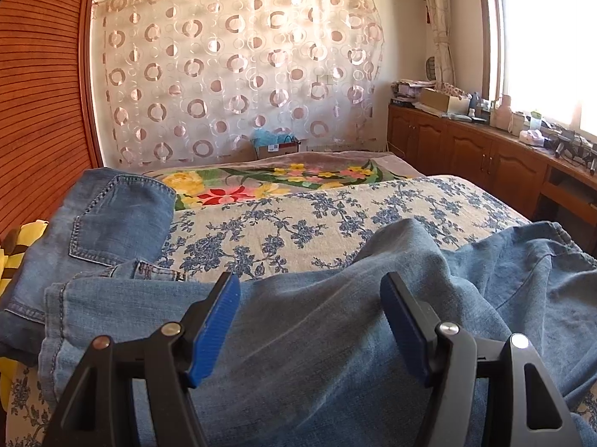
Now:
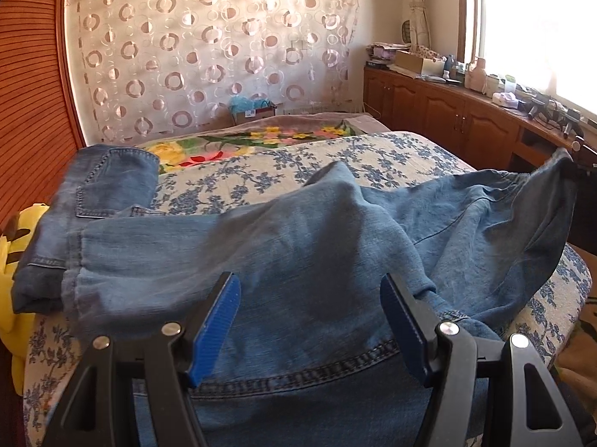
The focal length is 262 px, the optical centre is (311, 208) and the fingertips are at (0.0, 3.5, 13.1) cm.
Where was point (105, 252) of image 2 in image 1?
[95, 325]
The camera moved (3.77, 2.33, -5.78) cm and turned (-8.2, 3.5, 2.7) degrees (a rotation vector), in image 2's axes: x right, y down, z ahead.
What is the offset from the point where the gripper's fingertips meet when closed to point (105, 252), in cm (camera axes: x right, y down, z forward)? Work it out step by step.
In image 1: (95, 325)
Lens distortion: too large to triangulate
Depth by eye ≈ 15.8 cm
Right of the camera ≈ -16.4 cm
Down from the camera ≈ 3.5 cm
From the fingertips = (right, down, depth) - fingertips = (-16.4, 3.5, 15.8) - (0.0, 3.5, 13.1) = (-16.4, 0.0, 2.7) cm
Would the fingertips close on that exact spot? no
